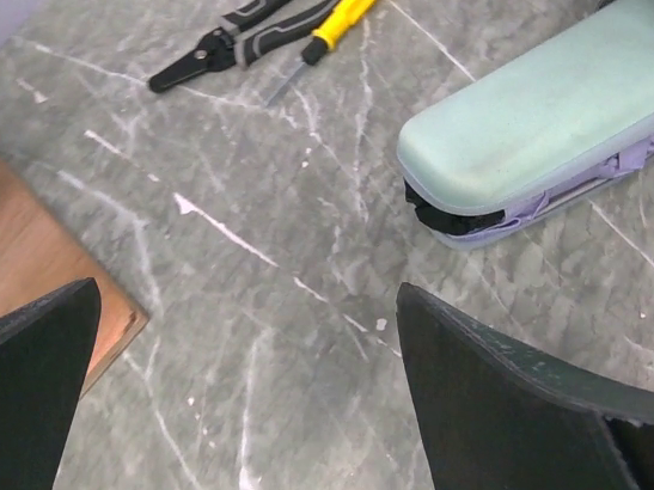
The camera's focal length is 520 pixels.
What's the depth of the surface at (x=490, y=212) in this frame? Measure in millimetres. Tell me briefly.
The distance from the camera to the surface at (x=490, y=212) is 269 millimetres.

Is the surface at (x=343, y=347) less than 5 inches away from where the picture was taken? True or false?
False.

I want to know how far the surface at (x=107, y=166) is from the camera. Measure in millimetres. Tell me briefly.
The range from the camera to the surface at (x=107, y=166) is 391 millimetres.

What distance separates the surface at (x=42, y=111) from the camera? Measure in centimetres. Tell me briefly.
The range from the camera to the surface at (x=42, y=111) is 42.5 centimetres.

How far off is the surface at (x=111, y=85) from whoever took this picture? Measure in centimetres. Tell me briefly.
The surface at (x=111, y=85) has a depth from the camera of 41.8 centimetres.

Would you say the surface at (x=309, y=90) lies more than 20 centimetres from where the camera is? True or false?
True.

